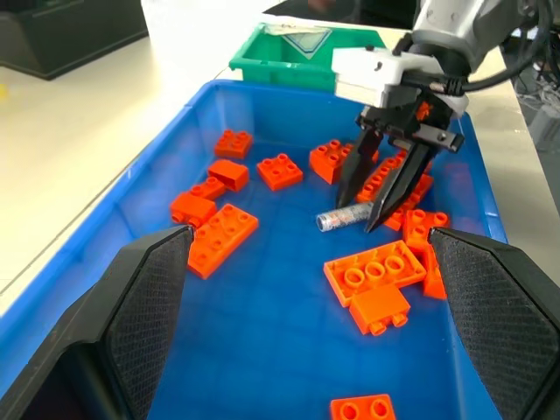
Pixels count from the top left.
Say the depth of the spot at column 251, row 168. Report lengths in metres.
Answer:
0.309 metres
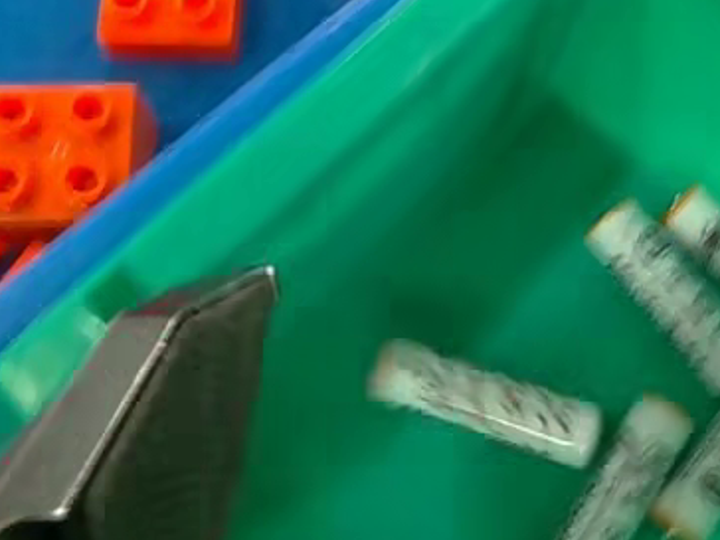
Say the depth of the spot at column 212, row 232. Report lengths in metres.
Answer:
0.111 metres
